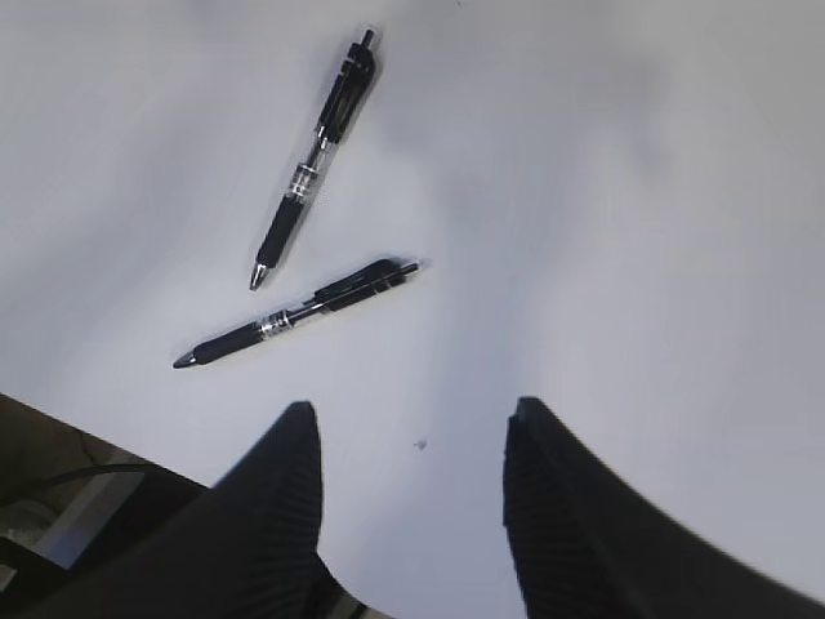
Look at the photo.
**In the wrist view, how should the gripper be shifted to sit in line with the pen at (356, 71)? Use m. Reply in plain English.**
Centering the claw on the pen at (356, 71) means moving it 0.022 meters left and 0.039 meters up.

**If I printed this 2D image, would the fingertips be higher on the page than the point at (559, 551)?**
Yes.

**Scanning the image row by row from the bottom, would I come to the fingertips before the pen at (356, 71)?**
Yes.

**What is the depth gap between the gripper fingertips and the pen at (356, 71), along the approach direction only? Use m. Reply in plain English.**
The approach-axis offset between the TCP and the pen at (356, 71) is 0.236 meters.

